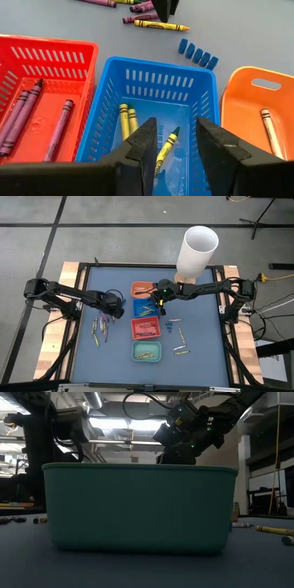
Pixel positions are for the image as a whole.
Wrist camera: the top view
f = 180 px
Prompt: In this image, how far are the gripper's fingertips from the blue tray at (148, 86)? Answer in centimeters. Roughly is fine.
Response: about 10 cm

